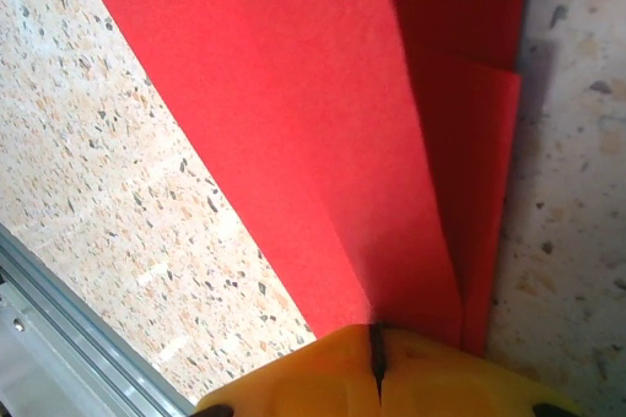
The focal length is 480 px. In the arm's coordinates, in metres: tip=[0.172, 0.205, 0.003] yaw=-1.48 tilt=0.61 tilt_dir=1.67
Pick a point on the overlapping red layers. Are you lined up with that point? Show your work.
Overlapping red layers: pixel (289, 59)
Going straight down, the gripper lands at: (386, 349)
Gap right in the image ≈ -0.014 m
Gap up in the image ≈ 0.056 m
Image right, in the arm's axes = (cos(yaw), sin(yaw)) = (cos(-1.48), sin(-1.48)) = (0.091, -0.996)
Image up, in the arm's axes = (-sin(yaw), cos(yaw)) = (0.996, 0.091)
Move = gap right × image right + gap up × image up = -0.014 × (0.091, -0.996) + 0.056 × (0.996, 0.091) = (0.055, 0.019) m
Goal = tip + move = (0.172, 0.205) + (0.055, 0.019) = (0.227, 0.224) m
Length of the move = √(0.055² + 0.019²) = 0.058 m
Lined up (within 0.02 m)? 0.058 ≥ 0.02, so no
